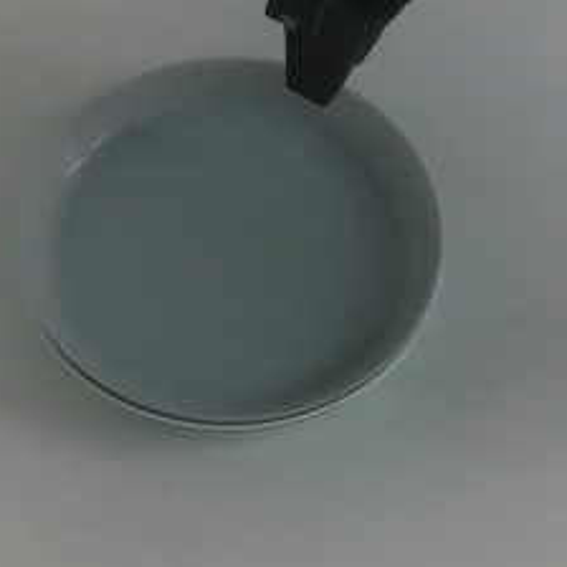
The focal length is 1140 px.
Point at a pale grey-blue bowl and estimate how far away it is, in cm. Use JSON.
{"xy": [224, 236], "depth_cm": 53.6}
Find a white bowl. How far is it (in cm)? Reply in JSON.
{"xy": [211, 416], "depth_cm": 47.0}
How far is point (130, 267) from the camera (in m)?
0.525
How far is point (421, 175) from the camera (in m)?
0.517
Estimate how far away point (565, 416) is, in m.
0.492
